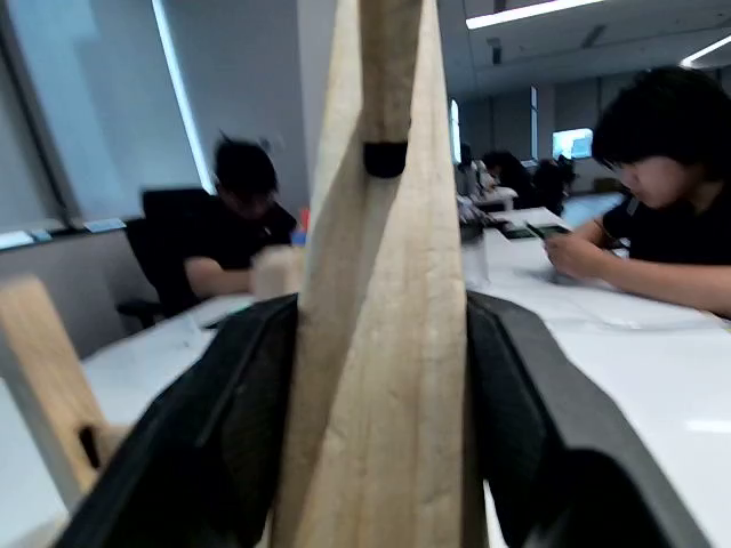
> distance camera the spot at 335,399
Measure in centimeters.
7.5 cm
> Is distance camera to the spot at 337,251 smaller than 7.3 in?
yes
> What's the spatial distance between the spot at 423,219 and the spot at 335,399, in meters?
0.048 m
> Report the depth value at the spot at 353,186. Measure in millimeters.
92 mm
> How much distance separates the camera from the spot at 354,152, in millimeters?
96 mm
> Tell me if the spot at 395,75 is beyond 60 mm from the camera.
yes
